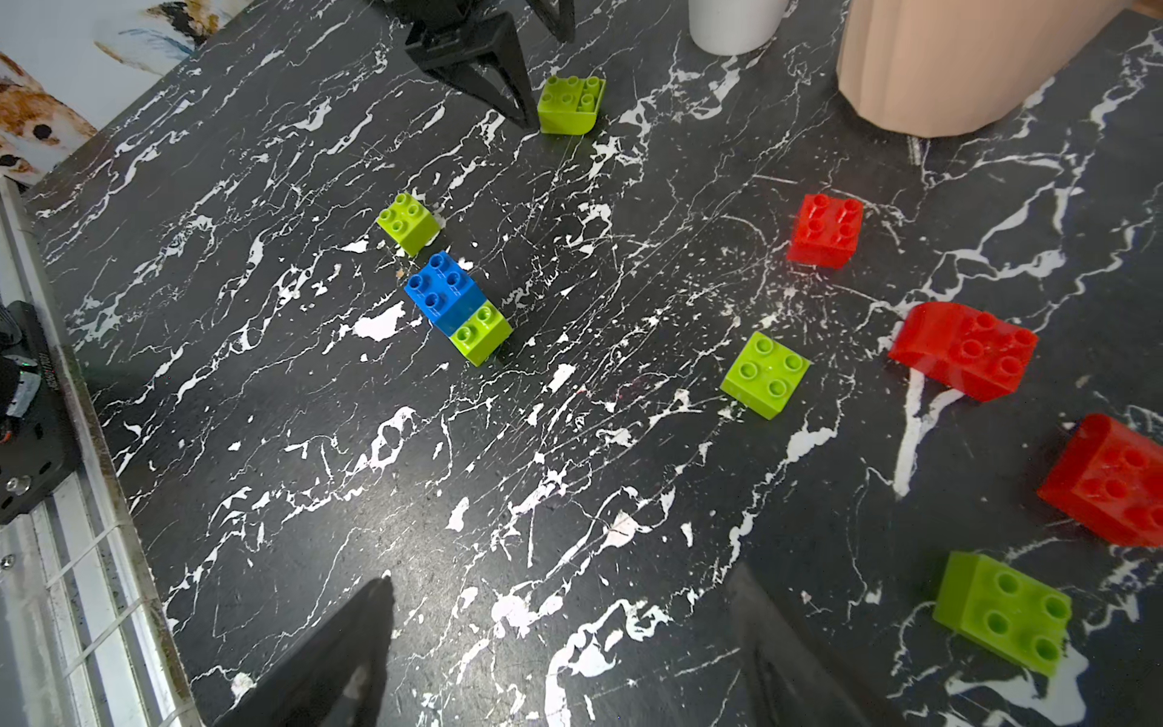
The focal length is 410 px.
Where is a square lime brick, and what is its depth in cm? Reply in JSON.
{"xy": [1007, 612], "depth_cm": 16.9}
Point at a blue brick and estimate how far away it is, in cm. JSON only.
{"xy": [442, 289], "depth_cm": 22.6}
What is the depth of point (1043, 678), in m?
0.176
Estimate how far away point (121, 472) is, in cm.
30.4
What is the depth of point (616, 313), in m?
0.266
